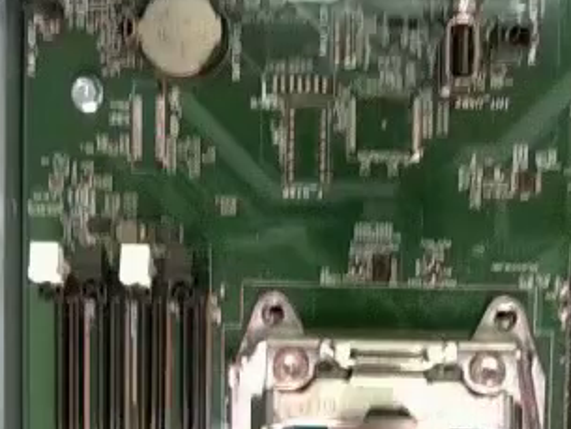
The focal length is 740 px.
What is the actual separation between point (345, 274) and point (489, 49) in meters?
0.064

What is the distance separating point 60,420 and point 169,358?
0.102 ft

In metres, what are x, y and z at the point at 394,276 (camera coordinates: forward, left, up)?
(0.178, -0.026, -0.015)

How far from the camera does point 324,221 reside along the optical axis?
0.180m

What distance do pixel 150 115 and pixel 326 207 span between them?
0.048m

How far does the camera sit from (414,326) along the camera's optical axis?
178 millimetres

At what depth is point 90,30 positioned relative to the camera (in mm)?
185

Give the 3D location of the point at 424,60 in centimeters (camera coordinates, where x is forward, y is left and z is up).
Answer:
(17.7, -3.3, 3.7)

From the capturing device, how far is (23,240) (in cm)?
18.7

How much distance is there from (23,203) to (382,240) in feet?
0.292

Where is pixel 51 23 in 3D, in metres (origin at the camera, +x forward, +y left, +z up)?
(0.185, 0.057, 0.046)

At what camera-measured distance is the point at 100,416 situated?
182mm

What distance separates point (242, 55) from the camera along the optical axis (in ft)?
0.595

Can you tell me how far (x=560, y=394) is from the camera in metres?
0.173

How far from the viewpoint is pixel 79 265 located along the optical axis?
6.63 inches

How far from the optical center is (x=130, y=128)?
0.184 metres

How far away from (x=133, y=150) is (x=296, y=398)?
0.235ft

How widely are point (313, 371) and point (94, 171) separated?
0.072 meters
